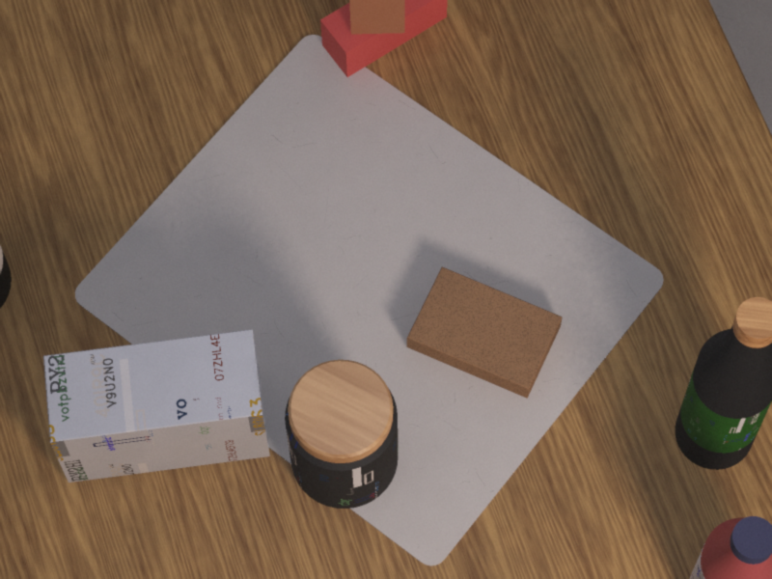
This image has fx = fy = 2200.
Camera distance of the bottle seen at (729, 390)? 1.53 m
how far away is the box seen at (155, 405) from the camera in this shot 1.59 m
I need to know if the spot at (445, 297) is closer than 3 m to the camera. yes
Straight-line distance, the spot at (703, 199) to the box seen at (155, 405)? 0.48 m
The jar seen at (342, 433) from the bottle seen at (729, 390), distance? 0.27 m
